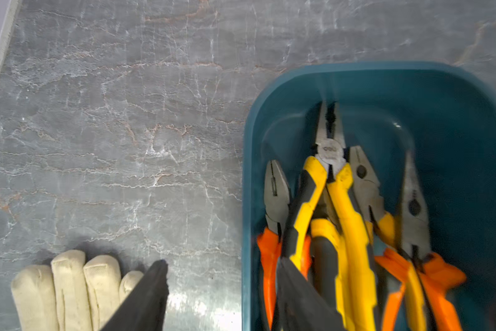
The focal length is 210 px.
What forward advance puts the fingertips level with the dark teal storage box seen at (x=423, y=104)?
9.8 cm

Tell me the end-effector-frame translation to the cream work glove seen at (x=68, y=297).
left 14.3 cm, down 11.9 cm and forward 5.9 cm

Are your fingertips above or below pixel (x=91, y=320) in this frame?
above

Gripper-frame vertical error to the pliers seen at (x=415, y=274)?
down 5.2 cm

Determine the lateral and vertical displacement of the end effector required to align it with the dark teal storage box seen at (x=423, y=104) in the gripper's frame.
right 15.9 cm and up 4.6 cm

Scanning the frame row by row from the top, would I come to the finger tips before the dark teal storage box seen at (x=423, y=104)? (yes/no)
no

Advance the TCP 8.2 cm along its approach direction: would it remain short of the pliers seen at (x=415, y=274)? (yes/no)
no

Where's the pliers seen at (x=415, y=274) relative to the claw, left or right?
right

